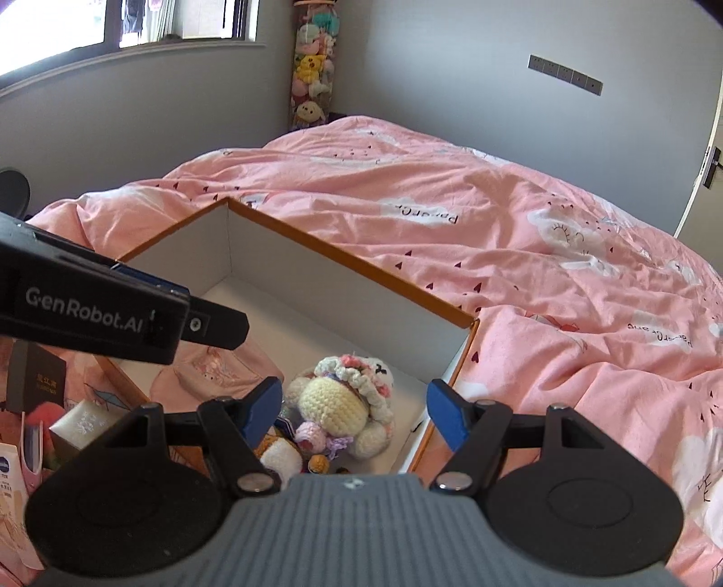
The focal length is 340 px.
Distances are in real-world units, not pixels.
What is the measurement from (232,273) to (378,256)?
0.679 ft

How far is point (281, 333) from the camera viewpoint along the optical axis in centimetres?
37.5

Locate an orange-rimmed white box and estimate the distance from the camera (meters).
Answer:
(348, 267), 0.319 meters

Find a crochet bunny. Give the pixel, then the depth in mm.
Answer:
[339,407], 231 mm

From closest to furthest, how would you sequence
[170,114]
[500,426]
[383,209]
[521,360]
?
1. [500,426]
2. [521,360]
3. [383,209]
4. [170,114]

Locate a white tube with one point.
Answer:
(11, 474)

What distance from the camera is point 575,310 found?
0.448 m

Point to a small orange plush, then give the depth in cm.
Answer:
[280, 456], 21.8 cm

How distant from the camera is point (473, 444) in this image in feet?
0.238

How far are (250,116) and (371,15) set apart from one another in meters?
1.019

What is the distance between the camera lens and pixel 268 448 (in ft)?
0.722

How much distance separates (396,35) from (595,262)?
1850 millimetres

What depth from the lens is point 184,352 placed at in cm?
28.4

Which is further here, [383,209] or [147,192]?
[383,209]

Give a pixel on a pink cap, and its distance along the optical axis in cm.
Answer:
(213, 366), 28.9 cm

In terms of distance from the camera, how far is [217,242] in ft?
1.216

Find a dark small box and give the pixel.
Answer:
(39, 379)

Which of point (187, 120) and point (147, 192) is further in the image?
point (187, 120)

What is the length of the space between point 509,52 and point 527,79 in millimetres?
191

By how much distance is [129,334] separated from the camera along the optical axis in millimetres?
73

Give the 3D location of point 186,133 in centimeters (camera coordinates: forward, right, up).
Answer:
(141.4, -86.9, 87.1)

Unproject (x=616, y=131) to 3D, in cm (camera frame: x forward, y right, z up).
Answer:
(126.7, 143.7, 95.5)

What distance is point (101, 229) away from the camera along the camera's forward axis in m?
0.356
